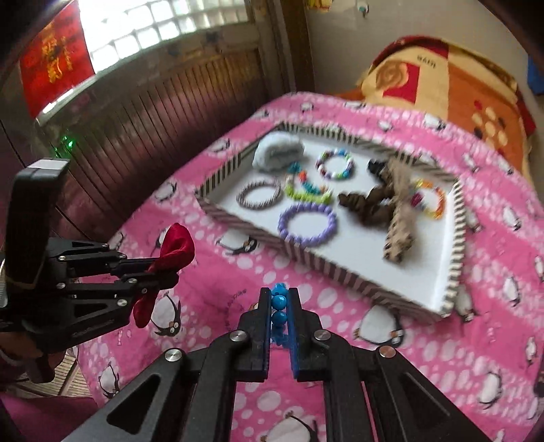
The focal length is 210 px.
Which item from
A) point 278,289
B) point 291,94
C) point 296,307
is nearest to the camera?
point 296,307

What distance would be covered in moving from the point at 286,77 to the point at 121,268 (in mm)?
785

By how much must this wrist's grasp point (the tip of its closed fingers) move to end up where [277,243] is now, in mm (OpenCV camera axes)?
(3, -34, 86)

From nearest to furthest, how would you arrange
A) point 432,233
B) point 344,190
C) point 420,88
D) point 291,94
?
point 432,233 < point 344,190 < point 420,88 < point 291,94

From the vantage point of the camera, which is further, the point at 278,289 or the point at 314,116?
the point at 314,116

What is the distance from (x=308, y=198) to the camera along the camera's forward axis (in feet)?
0.872

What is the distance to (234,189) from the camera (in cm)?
30.5

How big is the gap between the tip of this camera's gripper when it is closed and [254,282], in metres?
0.094

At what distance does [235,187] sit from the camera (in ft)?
1.007

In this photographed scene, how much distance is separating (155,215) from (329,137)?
0.324 meters

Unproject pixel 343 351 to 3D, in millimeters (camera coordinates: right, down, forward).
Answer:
(26, 42, 68)

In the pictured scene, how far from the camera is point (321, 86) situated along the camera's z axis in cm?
65.4

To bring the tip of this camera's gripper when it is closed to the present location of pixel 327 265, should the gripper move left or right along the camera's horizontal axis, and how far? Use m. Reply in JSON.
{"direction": "right", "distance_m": 0.047}

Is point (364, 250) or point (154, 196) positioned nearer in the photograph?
point (364, 250)

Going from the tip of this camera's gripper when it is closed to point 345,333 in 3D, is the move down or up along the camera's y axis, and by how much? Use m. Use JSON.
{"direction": "down", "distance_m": 0.050}

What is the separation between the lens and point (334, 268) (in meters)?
0.183

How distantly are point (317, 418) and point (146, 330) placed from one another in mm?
211

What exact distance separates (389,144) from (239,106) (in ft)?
1.531

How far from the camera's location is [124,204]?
412mm

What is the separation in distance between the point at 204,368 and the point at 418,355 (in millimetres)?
197

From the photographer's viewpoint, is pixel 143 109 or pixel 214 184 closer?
pixel 214 184

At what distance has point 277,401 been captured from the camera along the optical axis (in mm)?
148

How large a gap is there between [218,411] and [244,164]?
12.88 inches

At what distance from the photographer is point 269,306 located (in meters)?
0.107

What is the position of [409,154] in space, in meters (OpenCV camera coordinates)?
(0.205, -0.131, 0.249)

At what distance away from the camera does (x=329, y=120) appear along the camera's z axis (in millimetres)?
378

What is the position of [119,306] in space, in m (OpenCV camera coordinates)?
(-0.100, 0.042, 0.103)
